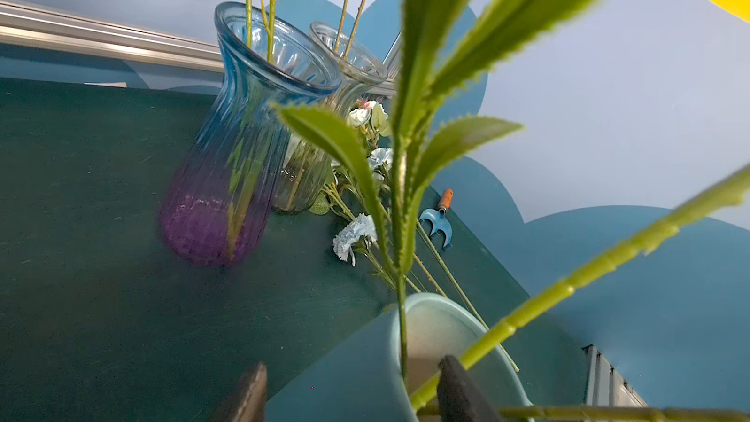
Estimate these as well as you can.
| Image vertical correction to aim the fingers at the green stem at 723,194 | up |
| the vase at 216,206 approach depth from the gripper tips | 7.0 inches |
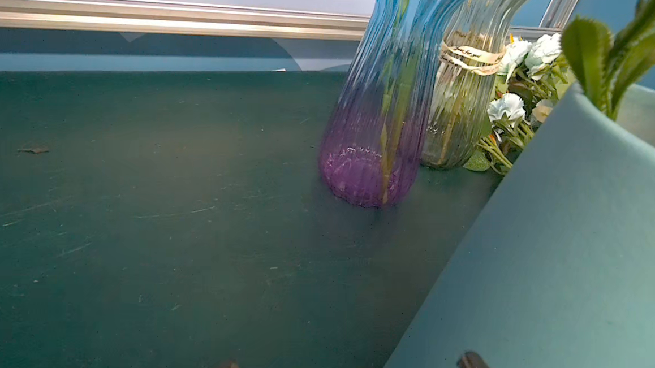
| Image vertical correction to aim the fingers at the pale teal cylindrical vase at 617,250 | up |
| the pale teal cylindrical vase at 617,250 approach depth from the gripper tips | 0.7 inches |
